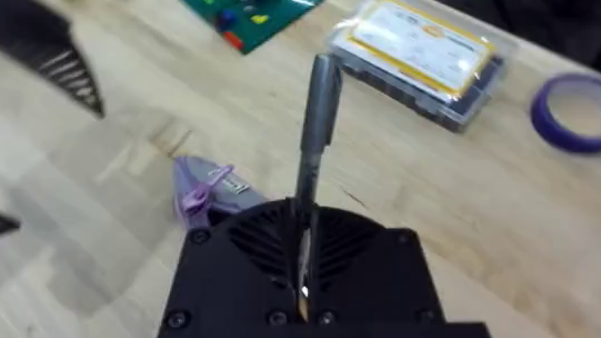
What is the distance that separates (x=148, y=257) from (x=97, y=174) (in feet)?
0.426

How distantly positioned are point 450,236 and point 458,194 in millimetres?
50

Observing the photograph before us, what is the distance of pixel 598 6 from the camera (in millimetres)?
1599

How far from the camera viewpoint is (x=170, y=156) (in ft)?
1.604

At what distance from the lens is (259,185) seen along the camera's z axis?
1.524 ft

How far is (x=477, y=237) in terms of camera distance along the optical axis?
42.2 centimetres

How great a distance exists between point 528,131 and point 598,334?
0.722ft

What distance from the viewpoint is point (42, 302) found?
0.416 m

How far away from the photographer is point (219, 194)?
369 mm

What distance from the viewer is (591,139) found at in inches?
17.22

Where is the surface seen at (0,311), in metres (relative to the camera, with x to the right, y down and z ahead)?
(-0.307, 0.147, 0.414)

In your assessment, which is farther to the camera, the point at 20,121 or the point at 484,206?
the point at 20,121

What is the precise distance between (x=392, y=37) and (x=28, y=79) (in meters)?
0.494

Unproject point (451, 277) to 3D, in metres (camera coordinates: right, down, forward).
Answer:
(0.151, 0.108, 0.405)

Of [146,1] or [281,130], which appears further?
[146,1]

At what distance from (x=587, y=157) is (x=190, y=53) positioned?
50.7cm

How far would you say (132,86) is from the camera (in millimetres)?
544

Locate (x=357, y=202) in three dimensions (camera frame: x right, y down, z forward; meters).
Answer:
(0.062, 0.037, 0.447)

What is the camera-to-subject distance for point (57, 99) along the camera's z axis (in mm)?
541

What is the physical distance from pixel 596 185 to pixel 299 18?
1.380ft

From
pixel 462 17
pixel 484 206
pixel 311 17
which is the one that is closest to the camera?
pixel 484 206

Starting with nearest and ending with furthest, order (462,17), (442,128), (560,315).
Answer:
(560,315)
(442,128)
(462,17)

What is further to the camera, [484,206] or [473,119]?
[473,119]
